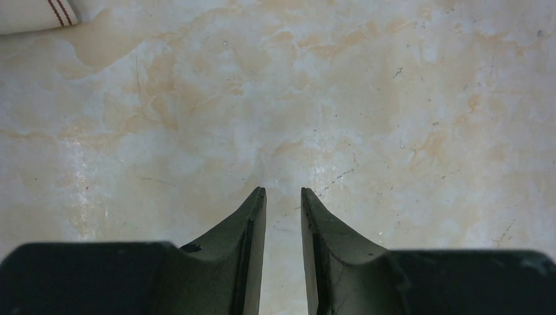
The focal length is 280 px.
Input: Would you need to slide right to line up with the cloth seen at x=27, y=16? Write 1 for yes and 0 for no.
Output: 0
